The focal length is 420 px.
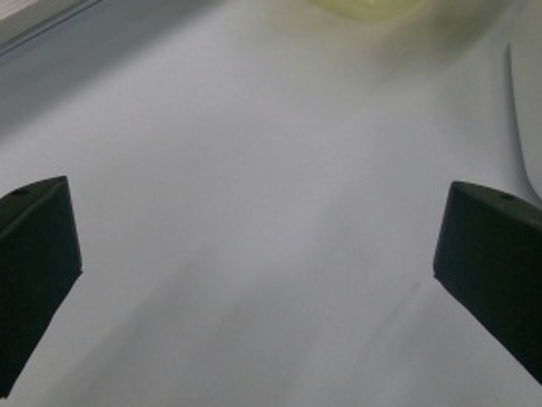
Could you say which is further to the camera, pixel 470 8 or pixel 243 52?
pixel 470 8

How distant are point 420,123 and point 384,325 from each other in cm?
8.6

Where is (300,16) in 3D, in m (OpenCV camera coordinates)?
(0.014, -0.091, 0.204)

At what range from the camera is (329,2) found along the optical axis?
0.211m

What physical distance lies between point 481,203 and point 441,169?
3.25 inches

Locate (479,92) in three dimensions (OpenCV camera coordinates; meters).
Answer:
(0.088, -0.047, 0.186)

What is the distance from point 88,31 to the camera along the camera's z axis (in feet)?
0.621

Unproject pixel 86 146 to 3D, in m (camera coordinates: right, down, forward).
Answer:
(-0.072, -0.022, 0.156)

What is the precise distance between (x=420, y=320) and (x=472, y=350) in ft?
0.053

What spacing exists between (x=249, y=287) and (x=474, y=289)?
6.7cm

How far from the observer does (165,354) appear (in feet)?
0.393

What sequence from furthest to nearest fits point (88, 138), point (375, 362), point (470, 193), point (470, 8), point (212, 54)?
point (470, 8) > point (212, 54) > point (88, 138) > point (375, 362) > point (470, 193)

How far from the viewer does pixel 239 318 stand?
0.127 metres

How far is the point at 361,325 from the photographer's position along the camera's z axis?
0.426 ft

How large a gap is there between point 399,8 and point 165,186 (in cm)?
15.0

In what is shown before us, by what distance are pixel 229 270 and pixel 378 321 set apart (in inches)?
1.93

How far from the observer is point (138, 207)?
0.144 meters

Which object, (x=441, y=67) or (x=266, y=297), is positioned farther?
(x=441, y=67)

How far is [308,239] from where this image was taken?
0.470ft

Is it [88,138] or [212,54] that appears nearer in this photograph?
[88,138]

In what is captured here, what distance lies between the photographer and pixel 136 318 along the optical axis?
12.4 centimetres

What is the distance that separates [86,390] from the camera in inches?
4.44

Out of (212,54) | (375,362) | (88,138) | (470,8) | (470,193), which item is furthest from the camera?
(470,8)
